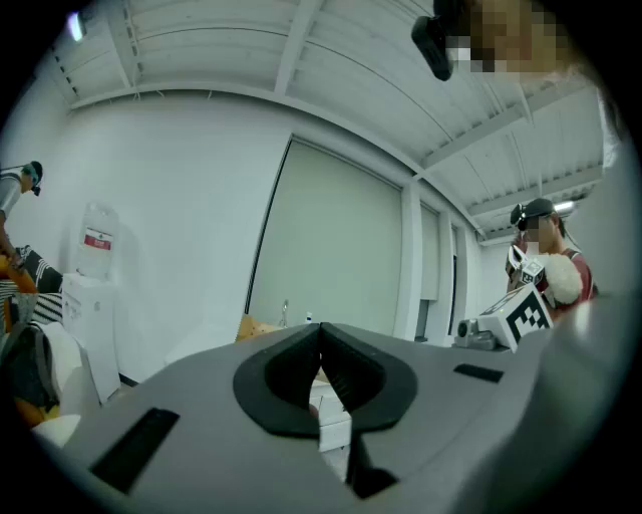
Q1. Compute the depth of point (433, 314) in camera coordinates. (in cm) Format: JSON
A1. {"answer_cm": 187.3}

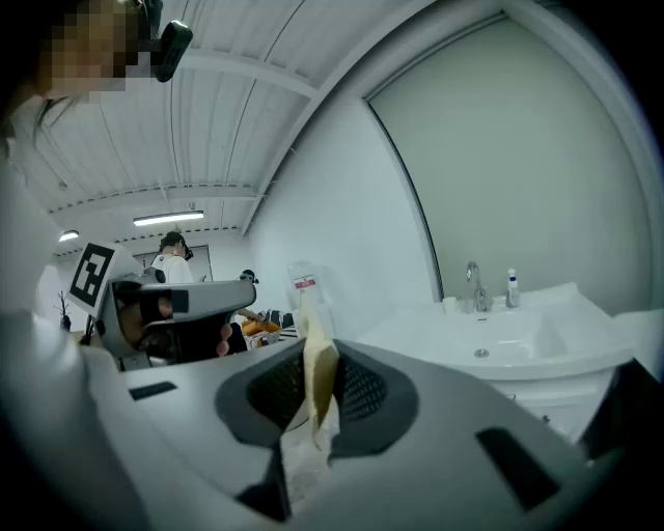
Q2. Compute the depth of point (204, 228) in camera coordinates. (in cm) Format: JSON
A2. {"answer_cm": 317.8}

